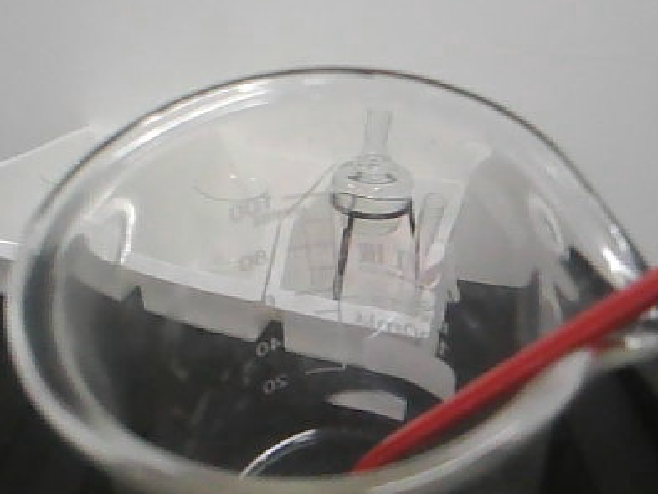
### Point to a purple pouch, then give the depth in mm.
The camera can't see the purple pouch from here.

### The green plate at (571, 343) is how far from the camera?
I don't see the green plate anywhere in the frame.

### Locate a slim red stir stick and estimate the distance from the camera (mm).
(603, 320), 91 mm

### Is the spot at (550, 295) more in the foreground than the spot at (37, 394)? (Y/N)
N.

